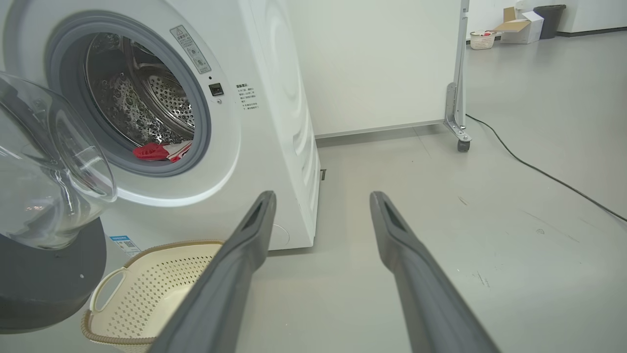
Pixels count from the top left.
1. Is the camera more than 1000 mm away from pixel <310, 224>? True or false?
False
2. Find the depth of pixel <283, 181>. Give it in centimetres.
About 52.1 cm from the camera.
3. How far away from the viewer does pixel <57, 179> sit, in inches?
Depth: 12.3 in.
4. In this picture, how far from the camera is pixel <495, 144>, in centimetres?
Pixel <495, 144> sits about 93.2 cm away.
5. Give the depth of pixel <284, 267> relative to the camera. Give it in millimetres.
Roughly 643 mm from the viewpoint.
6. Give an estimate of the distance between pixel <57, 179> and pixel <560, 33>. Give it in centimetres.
roughly 342.7 cm
